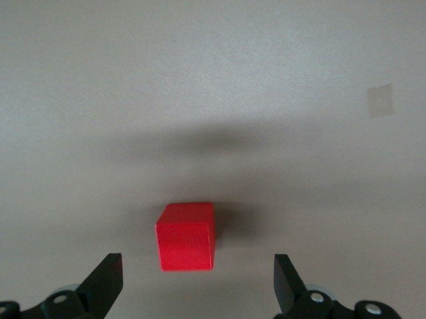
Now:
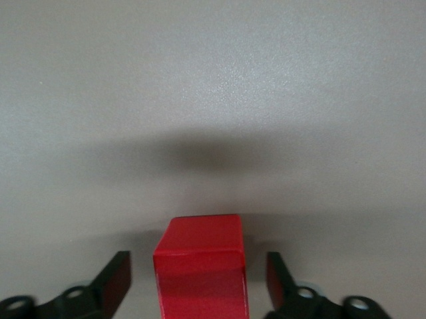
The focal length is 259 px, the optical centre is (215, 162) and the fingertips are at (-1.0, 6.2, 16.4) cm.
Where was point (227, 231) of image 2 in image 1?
[203, 212]
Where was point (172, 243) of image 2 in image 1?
[168, 218]
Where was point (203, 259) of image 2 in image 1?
[186, 228]
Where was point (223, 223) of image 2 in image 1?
[202, 207]
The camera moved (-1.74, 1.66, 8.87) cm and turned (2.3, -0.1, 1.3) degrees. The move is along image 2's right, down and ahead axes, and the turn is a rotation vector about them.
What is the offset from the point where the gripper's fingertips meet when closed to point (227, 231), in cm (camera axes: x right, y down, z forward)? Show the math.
Match in image 1: (203, 212)
Lens distortion: small
Without the rotation = (203, 212) rotated by (-2.3, 0.1, -1.3) degrees = (205, 223)
Shift in x = 205 − 227 = -22 px
Pixels from centre = 205 − 215 = -10 px
Depth = (focal length × move right − pixels from centre × move ahead) ÷ shift = (259 × (-1.74) − (-10) × 8.87) ÷ (-22) = (-450.66 − (-88.7)) ÷ (-22) = -361.96 ÷ (-22) = 16.5 cm
Right of the camera = (x − centre x) × depth ÷ focal length = (227 − 215) × 16.5 ÷ 259 = 0.8 cm
Down from the camera = (y − centre y) × depth ÷ focal length = (231 − 162) × 16.5 ÷ 259 = 4.4 cm
Offset = (right, down, depth) − fingertips = (0.8, 4.4, 16.5) − (-1.0, 6.2, 16.4) = (1.8, -1.8, 0.1) cm
Is that point where the fingertips would close? maybe
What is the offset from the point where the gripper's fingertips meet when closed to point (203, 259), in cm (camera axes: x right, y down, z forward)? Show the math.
Match in image 1: (186, 228)
Lens distortion: small
Without the rotation = (186, 228) rotated by (-2.3, 0.1, -1.3) degrees = (188, 240)
Shift in y = 240 − 259 = -19 px
Pixels from centre = 240 − 162 = 78 px
Depth = (focal length × move down − pixels from centre × move ahead) ÷ shift = (259 × 1.66 − 78 × 8.87) ÷ (-19) = (429.94 − 691.86) ÷ (-19) = -261.92 ÷ (-19) = 13.8 cm
Right of the camera = (x − centre x) × depth ÷ focal length = (203 − 215) × 13.8 ÷ 259 = -0.6 cm
Down from the camera = (y − centre y) × depth ÷ focal length = (259 − 162) × 13.8 ÷ 259 = 5.2 cm
Offset = (right, down, depth) − fingertips = (-0.6, 5.2, 13.8) − (-1.0, 6.2, 16.4) = (0.4, -1.0, -2.6) cm
Is that point where the fingertips would close? maybe
